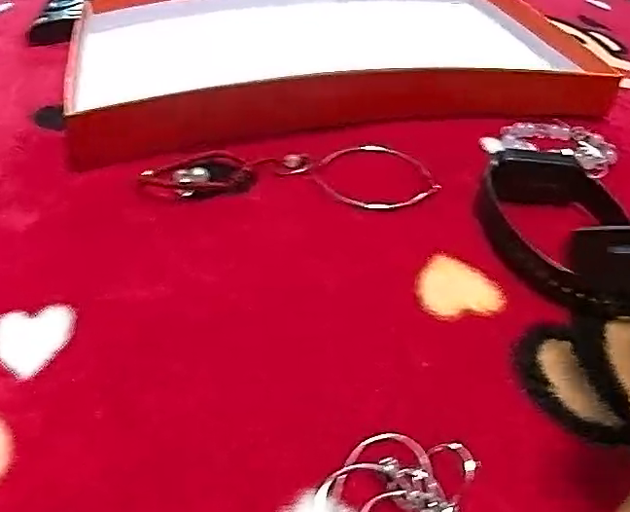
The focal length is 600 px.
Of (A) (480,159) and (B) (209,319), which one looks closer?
(B) (209,319)

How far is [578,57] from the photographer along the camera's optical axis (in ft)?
1.137

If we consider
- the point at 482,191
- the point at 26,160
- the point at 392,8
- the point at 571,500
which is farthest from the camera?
the point at 392,8

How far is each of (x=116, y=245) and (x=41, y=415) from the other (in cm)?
7.7

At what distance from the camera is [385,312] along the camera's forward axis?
0.658 feet

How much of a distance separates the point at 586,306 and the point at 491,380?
0.059 meters

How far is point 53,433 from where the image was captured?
15.9 cm

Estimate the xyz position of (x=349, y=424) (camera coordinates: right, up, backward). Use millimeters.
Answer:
(10, -48, -167)

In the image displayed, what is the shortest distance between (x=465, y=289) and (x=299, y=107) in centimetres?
12.4

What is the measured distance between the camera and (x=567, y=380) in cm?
18.5

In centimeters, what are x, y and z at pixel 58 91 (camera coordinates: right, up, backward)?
(-15.0, 10.6, -32.8)

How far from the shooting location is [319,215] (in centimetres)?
23.8

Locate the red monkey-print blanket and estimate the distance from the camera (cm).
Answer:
(145, 342), 18.7 cm

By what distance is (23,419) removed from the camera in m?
0.162

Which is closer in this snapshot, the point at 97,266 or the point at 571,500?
the point at 571,500

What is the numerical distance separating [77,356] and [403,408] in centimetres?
10.5

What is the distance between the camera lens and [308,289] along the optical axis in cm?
20.7

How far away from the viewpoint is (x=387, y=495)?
14.9 cm
